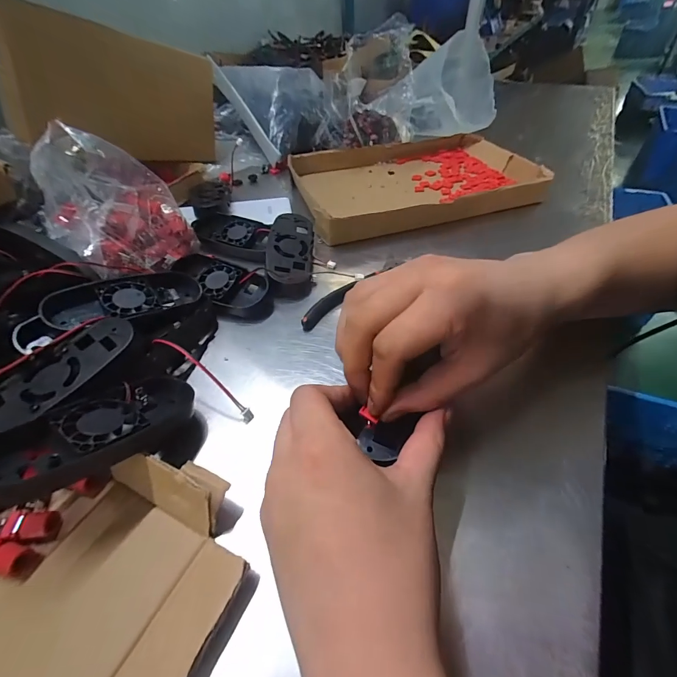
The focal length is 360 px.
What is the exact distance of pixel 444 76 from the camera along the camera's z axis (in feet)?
2.188

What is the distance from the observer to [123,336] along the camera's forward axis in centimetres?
25.2

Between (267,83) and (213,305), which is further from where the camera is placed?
(267,83)

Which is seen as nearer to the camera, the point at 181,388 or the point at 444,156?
the point at 181,388

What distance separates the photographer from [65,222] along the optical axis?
1.140 feet

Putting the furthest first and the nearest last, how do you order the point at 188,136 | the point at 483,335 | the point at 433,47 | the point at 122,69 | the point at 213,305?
the point at 433,47
the point at 188,136
the point at 122,69
the point at 213,305
the point at 483,335

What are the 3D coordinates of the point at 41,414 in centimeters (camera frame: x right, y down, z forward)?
(-17.4, 4.4, 20.8)

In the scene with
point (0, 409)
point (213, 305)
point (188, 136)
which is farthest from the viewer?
point (188, 136)

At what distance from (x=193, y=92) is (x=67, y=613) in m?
0.644

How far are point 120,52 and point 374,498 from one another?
604mm

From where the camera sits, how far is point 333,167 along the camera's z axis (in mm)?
589

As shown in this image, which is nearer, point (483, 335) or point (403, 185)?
point (483, 335)

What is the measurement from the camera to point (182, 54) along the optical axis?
51.4 cm

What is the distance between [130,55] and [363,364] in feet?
1.778

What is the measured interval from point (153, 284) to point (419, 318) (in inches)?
9.92

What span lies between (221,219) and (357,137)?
31.1 centimetres

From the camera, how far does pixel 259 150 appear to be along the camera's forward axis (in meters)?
0.626

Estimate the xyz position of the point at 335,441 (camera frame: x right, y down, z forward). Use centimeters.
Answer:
(-0.2, 4.7, 16.4)

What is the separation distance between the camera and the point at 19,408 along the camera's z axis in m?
0.219

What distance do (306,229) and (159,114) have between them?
324 mm

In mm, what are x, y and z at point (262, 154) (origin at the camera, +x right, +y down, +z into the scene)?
(-129, -314, 608)

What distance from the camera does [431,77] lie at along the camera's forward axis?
2.180ft

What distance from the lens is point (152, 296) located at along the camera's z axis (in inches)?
12.03
